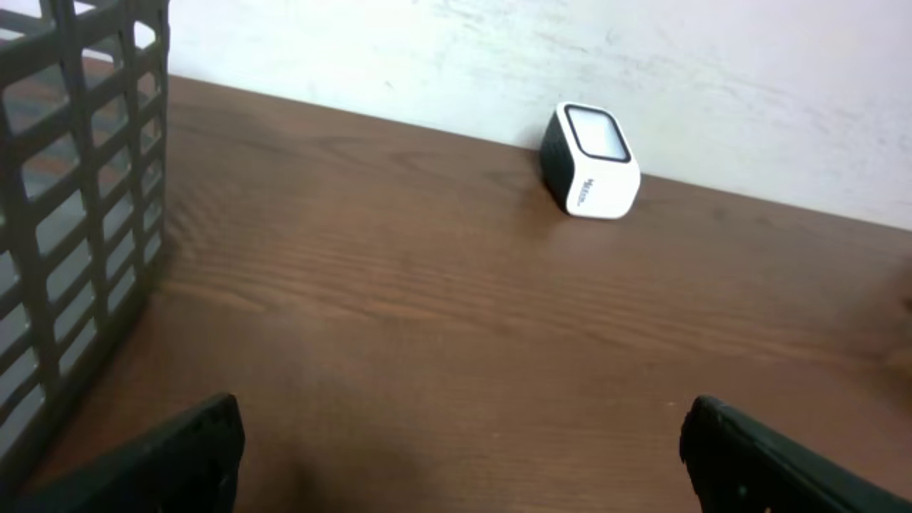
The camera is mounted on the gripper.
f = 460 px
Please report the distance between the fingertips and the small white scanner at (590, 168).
431 mm.
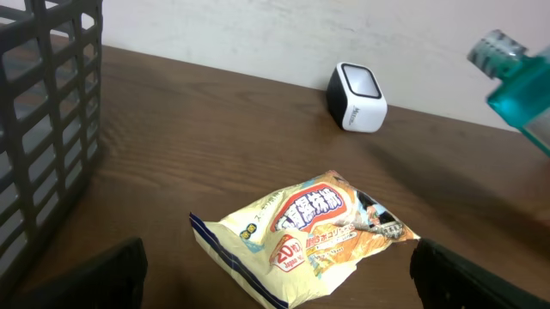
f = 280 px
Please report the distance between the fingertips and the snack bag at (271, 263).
143 mm.
